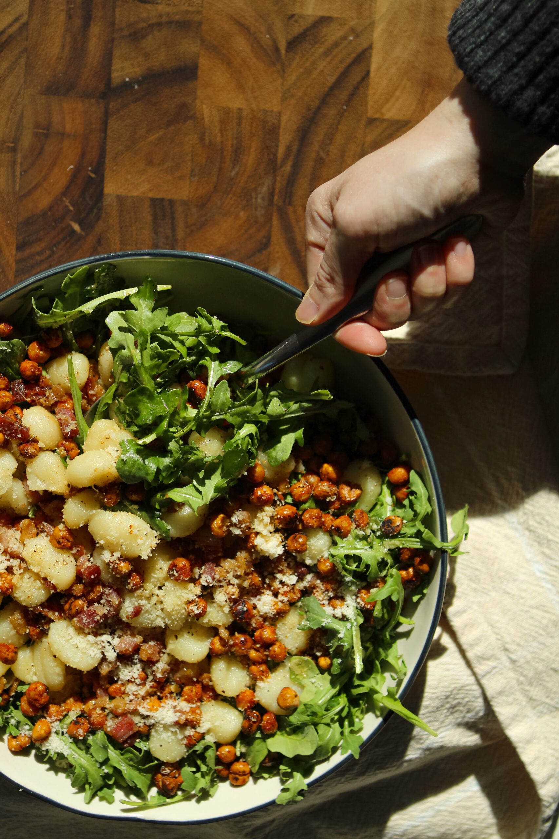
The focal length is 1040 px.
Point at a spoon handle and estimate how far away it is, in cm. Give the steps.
Location: (356, 300)
Edge pixels: (244, 381), (476, 215)
Size in the image = √((476 − 244)² + (381 − 215)²) = 285 px
Real size ≈ 13.5 cm
Depth = focal length × real size ÷ size in the image = 1040 × 13.5 ÷ 285 = 49.3 cm
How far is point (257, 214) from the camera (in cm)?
57.1
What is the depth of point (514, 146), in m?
0.483
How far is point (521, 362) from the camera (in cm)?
57.7
